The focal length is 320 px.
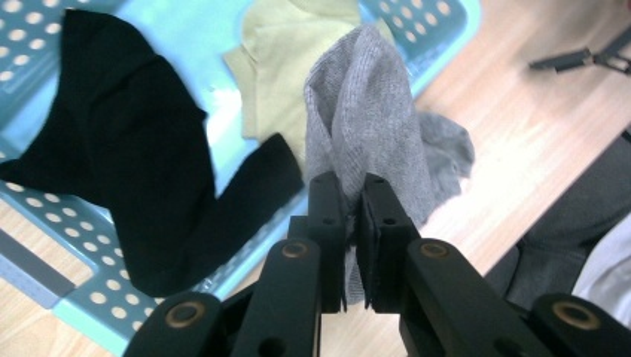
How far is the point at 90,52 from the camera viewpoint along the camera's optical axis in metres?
0.228

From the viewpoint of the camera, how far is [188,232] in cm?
25.1

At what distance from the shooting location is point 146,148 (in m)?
0.239

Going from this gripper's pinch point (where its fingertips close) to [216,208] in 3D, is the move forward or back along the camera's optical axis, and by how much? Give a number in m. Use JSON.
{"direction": "forward", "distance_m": 0.135}

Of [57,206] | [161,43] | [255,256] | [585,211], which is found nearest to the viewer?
[255,256]

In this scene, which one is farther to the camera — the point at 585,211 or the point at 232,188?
the point at 585,211

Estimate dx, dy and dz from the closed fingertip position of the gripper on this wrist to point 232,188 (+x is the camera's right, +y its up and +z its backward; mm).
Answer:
(-73, 0, -135)

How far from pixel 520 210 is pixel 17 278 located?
37.4 centimetres

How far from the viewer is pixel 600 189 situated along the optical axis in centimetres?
38.8

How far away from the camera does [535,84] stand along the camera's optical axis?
0.289m

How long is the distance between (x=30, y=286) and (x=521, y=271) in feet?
1.583

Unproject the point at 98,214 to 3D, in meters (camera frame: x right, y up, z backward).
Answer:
(-0.168, -0.028, -0.249)

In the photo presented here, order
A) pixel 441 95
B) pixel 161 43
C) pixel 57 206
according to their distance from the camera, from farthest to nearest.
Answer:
pixel 441 95
pixel 161 43
pixel 57 206

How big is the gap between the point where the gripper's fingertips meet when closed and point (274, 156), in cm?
14.3

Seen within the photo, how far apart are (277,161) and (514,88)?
0.725 feet

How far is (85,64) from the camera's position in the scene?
229 millimetres

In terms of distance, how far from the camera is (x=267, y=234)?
19.4 cm

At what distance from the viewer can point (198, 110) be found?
246mm

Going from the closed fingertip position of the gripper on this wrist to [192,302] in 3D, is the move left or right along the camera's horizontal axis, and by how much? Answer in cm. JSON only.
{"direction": "left", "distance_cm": 3.2}

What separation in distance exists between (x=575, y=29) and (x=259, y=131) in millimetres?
296

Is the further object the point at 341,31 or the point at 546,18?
the point at 546,18

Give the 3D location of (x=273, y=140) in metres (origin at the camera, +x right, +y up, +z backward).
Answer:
(-0.033, 0.030, -0.250)

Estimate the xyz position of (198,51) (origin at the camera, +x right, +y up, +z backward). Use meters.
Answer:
(-0.090, 0.098, -0.248)

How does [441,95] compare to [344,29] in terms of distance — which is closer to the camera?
[344,29]

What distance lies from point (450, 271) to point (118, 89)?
9.72 inches

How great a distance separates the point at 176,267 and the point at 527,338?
0.246m

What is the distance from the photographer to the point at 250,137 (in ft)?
0.839
